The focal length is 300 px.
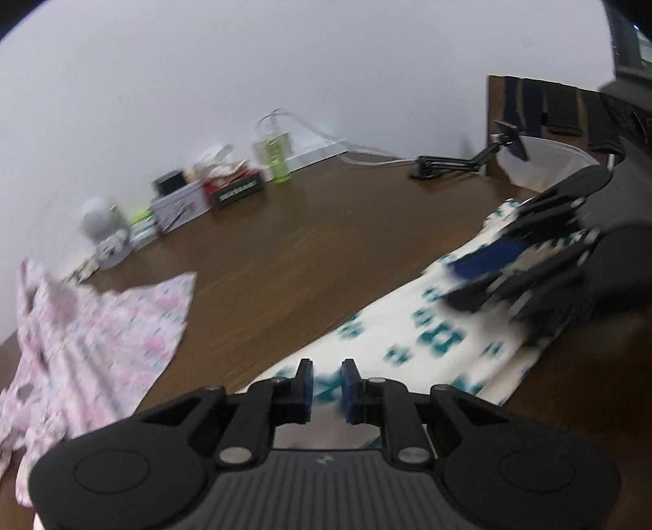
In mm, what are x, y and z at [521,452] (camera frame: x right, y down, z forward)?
(45, 36, 52)

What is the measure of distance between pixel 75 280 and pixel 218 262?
35.8 centimetres

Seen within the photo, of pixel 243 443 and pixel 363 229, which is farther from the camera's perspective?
pixel 363 229

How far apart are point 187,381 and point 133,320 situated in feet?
0.33

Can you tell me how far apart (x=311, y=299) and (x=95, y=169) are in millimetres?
506

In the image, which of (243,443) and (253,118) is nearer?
(243,443)

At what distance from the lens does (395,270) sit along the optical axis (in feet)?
0.89

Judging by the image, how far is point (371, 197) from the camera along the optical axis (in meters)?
0.41

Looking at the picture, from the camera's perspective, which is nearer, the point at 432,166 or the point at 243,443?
the point at 243,443

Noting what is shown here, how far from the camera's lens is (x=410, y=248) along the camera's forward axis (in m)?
0.29

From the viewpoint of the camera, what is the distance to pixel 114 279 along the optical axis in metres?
0.41

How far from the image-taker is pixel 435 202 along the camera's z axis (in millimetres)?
366

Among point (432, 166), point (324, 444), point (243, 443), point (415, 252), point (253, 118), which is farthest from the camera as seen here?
point (253, 118)

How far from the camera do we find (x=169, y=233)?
0.48 meters

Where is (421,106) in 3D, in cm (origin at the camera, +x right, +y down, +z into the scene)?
(29.2, -57.9, 77.2)

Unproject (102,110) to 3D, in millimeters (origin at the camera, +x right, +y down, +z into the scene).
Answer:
(-412, -339, 365)

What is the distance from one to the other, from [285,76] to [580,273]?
0.67 metres

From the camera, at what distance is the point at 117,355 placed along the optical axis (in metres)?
0.23

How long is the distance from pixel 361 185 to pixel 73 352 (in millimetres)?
440

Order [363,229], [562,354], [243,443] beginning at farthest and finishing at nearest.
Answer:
[363,229]
[562,354]
[243,443]

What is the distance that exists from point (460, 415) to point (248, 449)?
0.186ft

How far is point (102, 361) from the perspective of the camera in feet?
0.72

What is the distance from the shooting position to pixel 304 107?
0.59m
